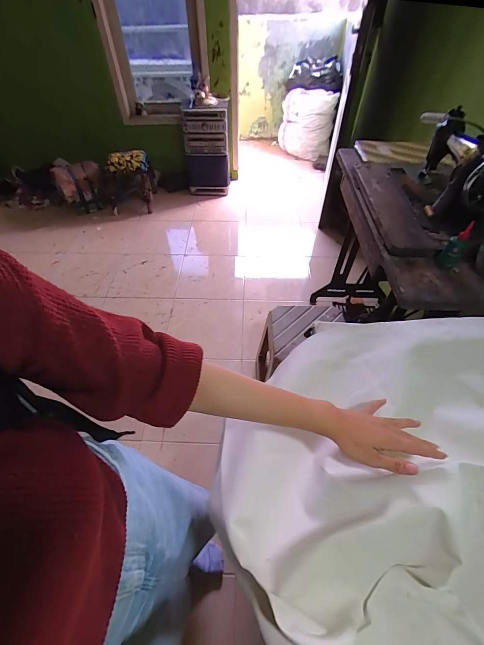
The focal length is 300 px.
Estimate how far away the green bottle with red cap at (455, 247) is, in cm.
70.9
